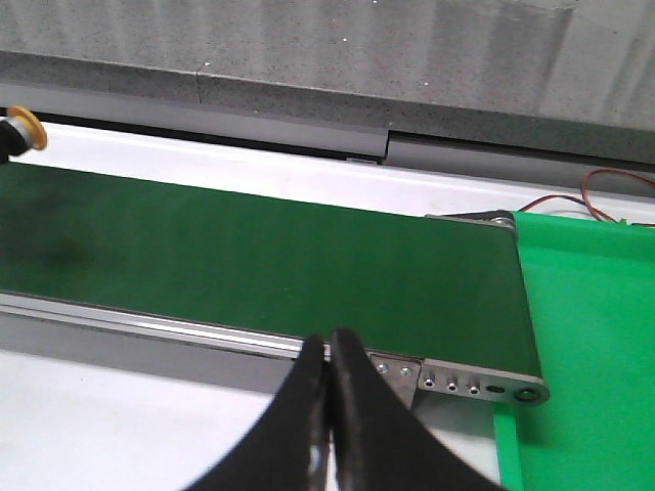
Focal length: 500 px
Input: Is the surface at column 98, row 65 or the surface at column 47, row 443 the nearer one?
Output: surface at column 47, row 443
Input: Please report the distance between the lens and the surface at column 280, row 180. Answer in cm. Just the number.
Output: 60.0
Input: Distance, the surface at column 145, row 223 to the surface at column 280, row 180 in cm? Just the number.
Output: 21.2
